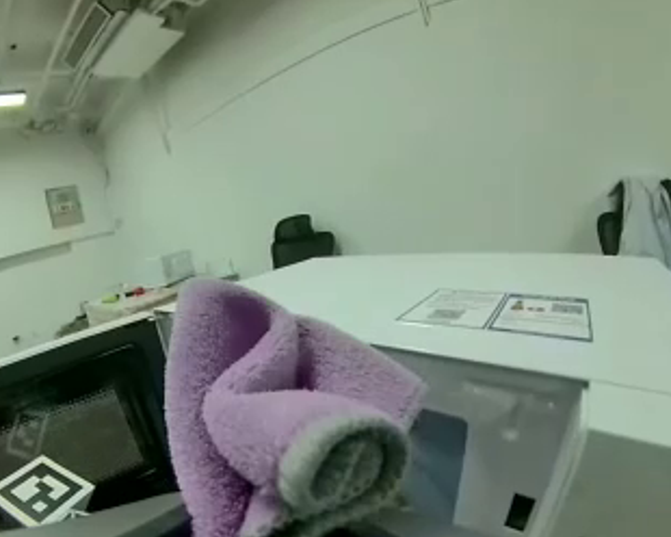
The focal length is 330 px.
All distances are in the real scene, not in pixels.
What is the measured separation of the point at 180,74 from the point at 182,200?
1.231 m

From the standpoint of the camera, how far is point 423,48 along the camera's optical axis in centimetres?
172.5

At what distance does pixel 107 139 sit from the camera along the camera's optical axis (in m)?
3.810

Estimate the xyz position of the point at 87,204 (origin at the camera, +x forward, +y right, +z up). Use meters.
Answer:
(3.834, -3.388, 1.054)

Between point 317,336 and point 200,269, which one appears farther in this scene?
point 200,269

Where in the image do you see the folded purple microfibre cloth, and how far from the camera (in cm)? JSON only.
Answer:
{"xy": [262, 416], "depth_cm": 7.1}

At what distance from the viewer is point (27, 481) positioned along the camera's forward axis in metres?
0.147

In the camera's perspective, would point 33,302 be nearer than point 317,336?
No

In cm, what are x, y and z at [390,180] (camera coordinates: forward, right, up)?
(198.0, 32.8, 51.6)

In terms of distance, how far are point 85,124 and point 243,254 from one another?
356.3cm

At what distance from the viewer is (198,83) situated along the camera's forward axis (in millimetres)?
2687

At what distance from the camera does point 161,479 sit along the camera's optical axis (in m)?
0.293

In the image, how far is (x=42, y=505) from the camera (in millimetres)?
135

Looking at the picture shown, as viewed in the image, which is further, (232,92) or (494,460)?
(232,92)

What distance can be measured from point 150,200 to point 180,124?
3.360 feet

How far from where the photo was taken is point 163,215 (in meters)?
3.328

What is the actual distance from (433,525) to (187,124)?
3.444m

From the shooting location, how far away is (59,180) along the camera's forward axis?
3.520m
